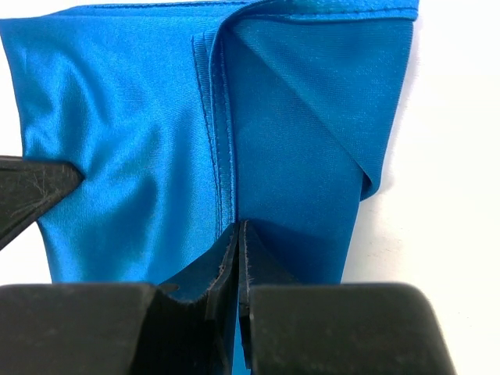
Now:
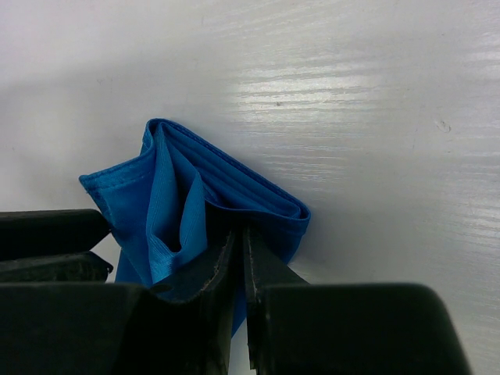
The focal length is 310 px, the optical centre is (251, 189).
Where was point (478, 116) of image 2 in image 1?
out of view
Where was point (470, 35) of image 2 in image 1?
out of view
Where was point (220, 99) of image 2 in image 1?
out of view
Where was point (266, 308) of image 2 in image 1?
on the gripper
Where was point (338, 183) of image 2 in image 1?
out of view
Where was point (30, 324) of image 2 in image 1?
on the gripper
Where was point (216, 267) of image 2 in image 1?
on the gripper
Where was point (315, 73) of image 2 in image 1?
out of view
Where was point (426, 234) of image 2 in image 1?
out of view
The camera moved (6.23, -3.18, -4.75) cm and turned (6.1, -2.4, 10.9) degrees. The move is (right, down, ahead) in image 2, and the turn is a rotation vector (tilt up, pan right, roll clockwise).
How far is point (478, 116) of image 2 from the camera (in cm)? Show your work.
Same point in image 1: out of view, so can't triangulate
Estimated depth ≈ 10.1 cm
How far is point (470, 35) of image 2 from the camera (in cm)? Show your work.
Same point in image 1: out of view, so can't triangulate
Estimated depth ≈ 9.6 cm
